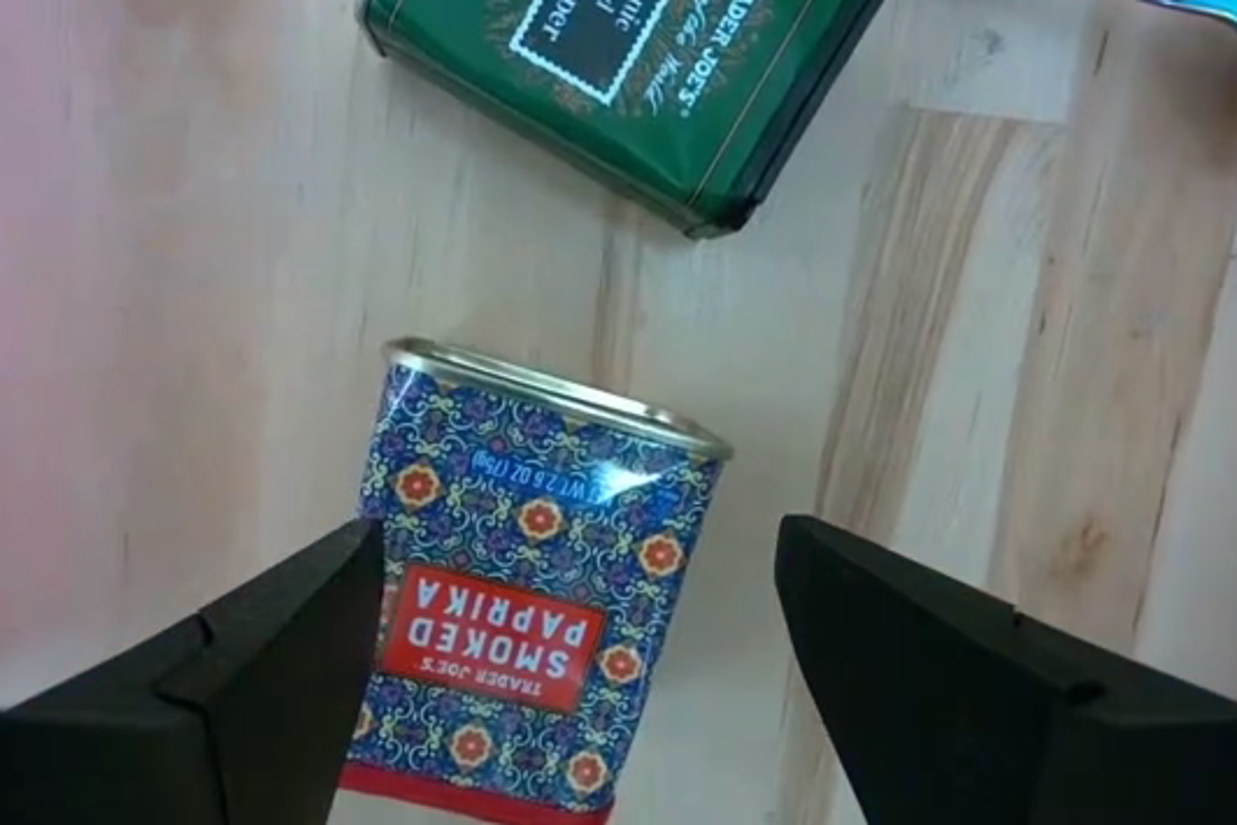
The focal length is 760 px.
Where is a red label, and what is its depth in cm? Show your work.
Position in the image: (491, 640)
Edge pixels: (395, 616), (592, 662)
Apparent size = sqrt((592 - 395)^2 + (662 - 616)^2) = 202 px
Physical size: about 3.3 cm
Depth = focal length * physical size / apparent size = 760 * 3.3 / 202 = 12.4 cm
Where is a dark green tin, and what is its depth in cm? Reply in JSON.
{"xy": [661, 82], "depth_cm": 13.5}
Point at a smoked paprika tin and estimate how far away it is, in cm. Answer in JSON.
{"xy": [538, 479], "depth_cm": 11.9}
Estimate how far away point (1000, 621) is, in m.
0.07
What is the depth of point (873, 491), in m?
0.18
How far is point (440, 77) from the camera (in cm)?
14.7
